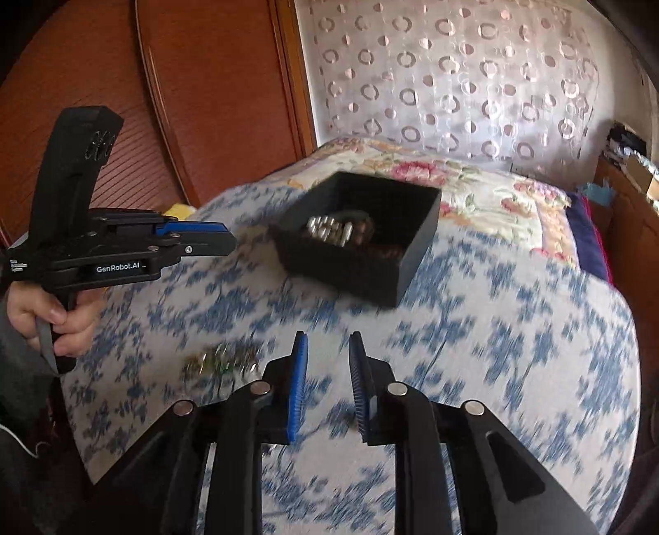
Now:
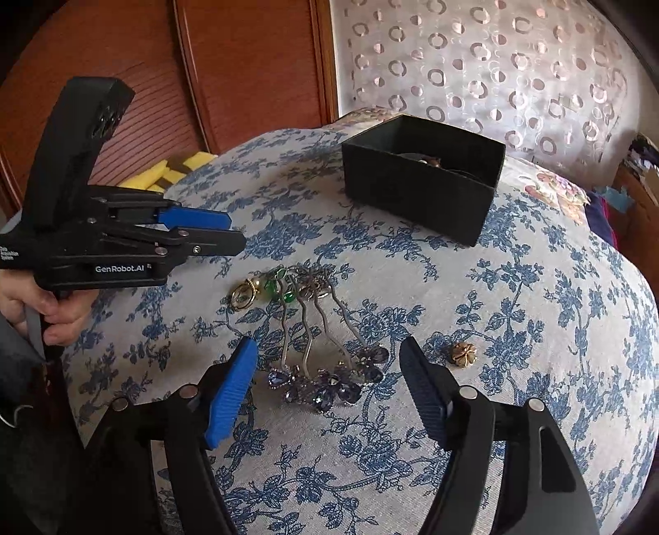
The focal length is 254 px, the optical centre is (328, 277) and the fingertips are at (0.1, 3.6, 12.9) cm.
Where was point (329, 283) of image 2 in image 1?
[257, 358]
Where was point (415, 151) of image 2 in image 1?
[353, 207]
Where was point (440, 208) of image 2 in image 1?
[357, 279]
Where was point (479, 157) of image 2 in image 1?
[414, 207]
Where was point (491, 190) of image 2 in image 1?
[397, 262]
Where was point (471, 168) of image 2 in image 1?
[407, 218]
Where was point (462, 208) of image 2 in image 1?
[374, 280]
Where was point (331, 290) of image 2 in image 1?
[257, 364]
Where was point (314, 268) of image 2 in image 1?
[247, 343]
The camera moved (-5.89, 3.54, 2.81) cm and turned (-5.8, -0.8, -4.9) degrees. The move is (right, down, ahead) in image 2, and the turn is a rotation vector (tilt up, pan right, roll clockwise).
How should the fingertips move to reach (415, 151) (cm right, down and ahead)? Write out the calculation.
Same point in image 1: (353, 207)
Lens distortion: too large to triangulate
Depth ≈ 25.8 cm
Right of the camera ≈ 10.2 cm
Down from the camera ≈ -14.8 cm
From the fingertips = (right, down, depth) − fingertips = (10.2, -14.8, 25.8) − (0.1, 3.6, 12.9) = (10.1, -18.4, 12.9) cm
If I closed now, would that point be between the fingertips? no
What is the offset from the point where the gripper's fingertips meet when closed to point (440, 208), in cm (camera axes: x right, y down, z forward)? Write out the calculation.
Same point in image 1: (357, 279)
Lens distortion: too large to triangulate
Depth ≈ 17.4 cm
Right of the camera ≈ 8.5 cm
Down from the camera ≈ -5.3 cm
From the fingertips = (right, down, depth) − fingertips = (8.5, -5.3, 17.4) − (0.1, 3.6, 12.9) = (8.4, -8.9, 4.5) cm
If I closed now, would that point be between the fingertips? no
